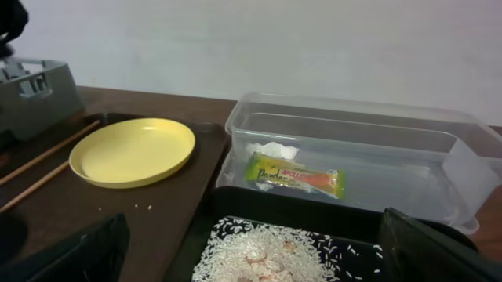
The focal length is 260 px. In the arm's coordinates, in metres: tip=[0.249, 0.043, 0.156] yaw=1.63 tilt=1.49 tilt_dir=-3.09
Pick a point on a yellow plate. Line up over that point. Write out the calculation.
Yellow plate: pixel (136, 151)
Spot straight below the gripper: below the picture
Error right in the picture ≈ -0.185 m
Error up in the picture ≈ 0.290 m
Picture right, in the arm's axes = (cos(yaw), sin(yaw)) = (cos(1.63), sin(1.63)) = (-0.059, 0.998)
Picture up, in the arm's axes = (-sin(yaw), cos(yaw)) = (-0.998, -0.059)
Move = error right * picture right + error up * picture up = -0.185 * (-0.059, 0.998) + 0.290 * (-0.998, -0.059) = (-0.279, -0.202) m
Goal = tip + move = (0.249, 0.043) + (-0.279, -0.202) = (-0.030, -0.159) m
Distance to move = sqrt((-0.279)^2 + (-0.202)^2) = 0.344 m
Already lined up (within 0.02 m)? 0.344 >= 0.02, so no
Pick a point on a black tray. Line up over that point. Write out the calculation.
Black tray: pixel (349, 223)
Spot straight below the gripper: below the picture
Error right in the picture ≈ 0.110 m
Error up in the picture ≈ 0.131 m
Picture right, in the arm's axes = (cos(yaw), sin(yaw)) = (cos(1.63), sin(1.63)) = (-0.059, 0.998)
Picture up, in the arm's axes = (-sin(yaw), cos(yaw)) = (-0.998, -0.059)
Move = error right * picture right + error up * picture up = 0.110 * (-0.059, 0.998) + 0.131 * (-0.998, -0.059) = (-0.137, 0.102) m
Goal = tip + move = (0.249, 0.043) + (-0.137, 0.102) = (0.112, 0.145) m
Distance to move = sqrt((-0.137)^2 + 0.102^2) = 0.171 m
Already lined up (within 0.02 m)? 0.171 >= 0.02, so no
